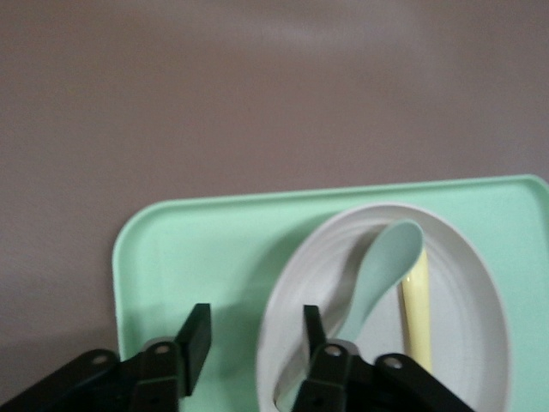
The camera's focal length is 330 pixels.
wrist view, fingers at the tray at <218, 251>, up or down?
up
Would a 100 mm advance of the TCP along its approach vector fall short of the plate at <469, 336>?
No.
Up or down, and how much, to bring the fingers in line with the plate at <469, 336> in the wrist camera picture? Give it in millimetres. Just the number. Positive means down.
42
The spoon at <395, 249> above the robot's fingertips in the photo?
Yes.
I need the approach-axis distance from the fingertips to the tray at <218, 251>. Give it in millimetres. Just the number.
48
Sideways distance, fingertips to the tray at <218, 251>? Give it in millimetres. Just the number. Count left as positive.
27
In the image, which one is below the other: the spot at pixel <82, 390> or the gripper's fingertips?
The spot at pixel <82, 390>.
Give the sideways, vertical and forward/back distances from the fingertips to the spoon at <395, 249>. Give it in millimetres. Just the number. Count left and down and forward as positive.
[-88, -31, 56]
